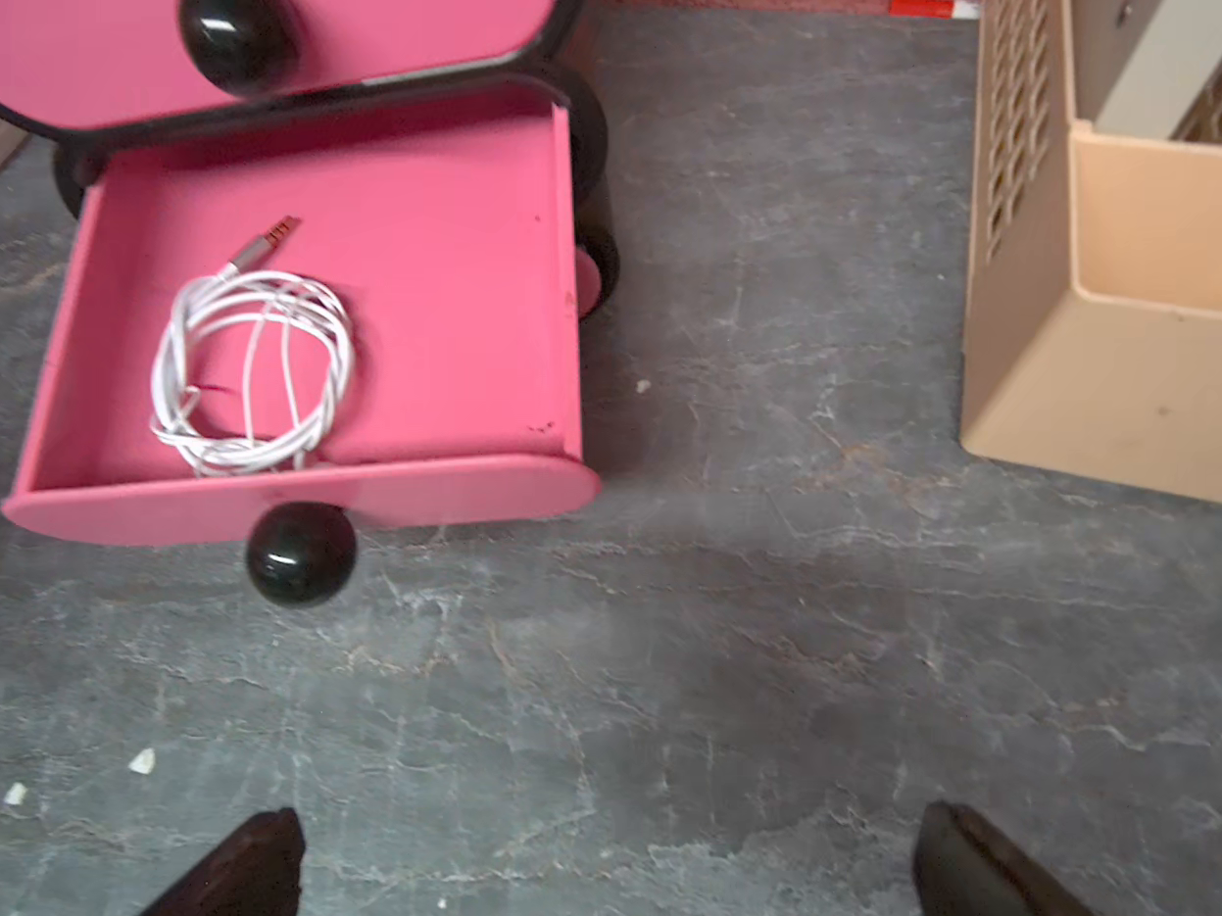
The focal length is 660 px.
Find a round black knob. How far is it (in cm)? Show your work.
Location: (235, 14)
Opposite edges: (183, 43), (292, 16)
Apparent span = sqrt((292 - 183)^2 + (43 - 16)^2) = 112 px
Actual span: about 2.9 cm
Distance = focal length * actual span / apparent span = 660 * 2.9 / 112 = 17.1 cm
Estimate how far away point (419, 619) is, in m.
0.262
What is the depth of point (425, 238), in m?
0.251
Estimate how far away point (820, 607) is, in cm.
24.9
